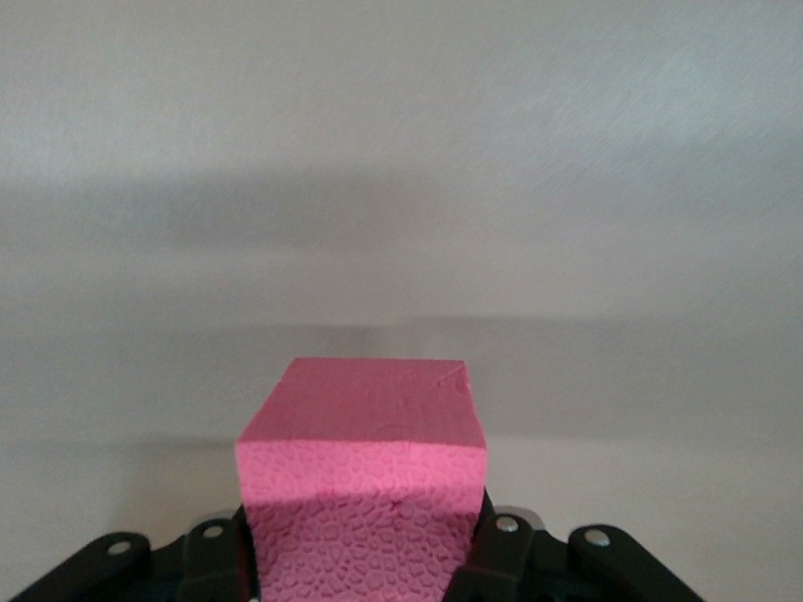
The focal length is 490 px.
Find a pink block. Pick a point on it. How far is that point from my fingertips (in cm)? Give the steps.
Where the fingertips would meet: at (372, 479), depth ~ 16.4 cm
Pink block: at (360, 454), depth ~ 10.9 cm
Forward = object depth - fingertip depth = 10.9 - 16.4 = -5.5 cm
Right of the fingertips ~ 0.1 cm
Down from the fingertips ~ -2.6 cm
Distance = sqrt(forward**2 + right**2 + down**2) = sqrt((-5.5)**2 + 0.1**2 + (-2.6)**2) = 6.1 cm
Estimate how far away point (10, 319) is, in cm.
23.5
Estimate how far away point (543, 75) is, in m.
0.196
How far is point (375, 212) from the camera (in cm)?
21.3
